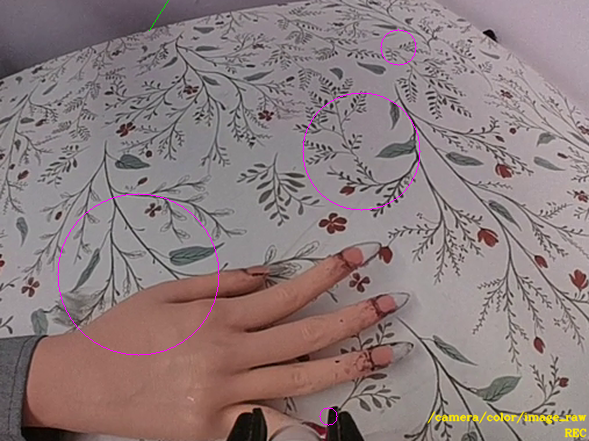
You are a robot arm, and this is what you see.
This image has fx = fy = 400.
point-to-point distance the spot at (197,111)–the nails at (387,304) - 23.9 cm
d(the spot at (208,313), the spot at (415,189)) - 16.9 cm
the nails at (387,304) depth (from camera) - 19.7 cm
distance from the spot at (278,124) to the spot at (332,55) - 13.6 cm
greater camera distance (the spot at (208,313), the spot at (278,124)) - the spot at (278,124)
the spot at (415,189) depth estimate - 27.1 cm
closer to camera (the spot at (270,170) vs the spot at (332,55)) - the spot at (270,170)
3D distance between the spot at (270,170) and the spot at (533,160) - 22.1 cm
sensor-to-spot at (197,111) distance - 33.7 cm
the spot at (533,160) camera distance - 29.2 cm
